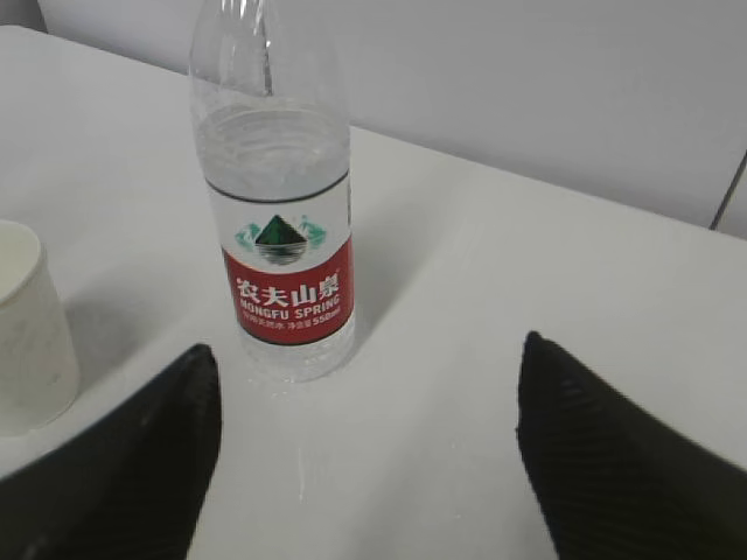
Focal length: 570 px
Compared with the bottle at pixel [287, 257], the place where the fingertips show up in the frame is lower.
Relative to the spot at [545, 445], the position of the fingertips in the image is higher.
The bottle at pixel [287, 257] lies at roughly 24.8 cm from the camera.
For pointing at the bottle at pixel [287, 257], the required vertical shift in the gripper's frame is down.
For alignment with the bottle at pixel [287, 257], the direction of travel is left.
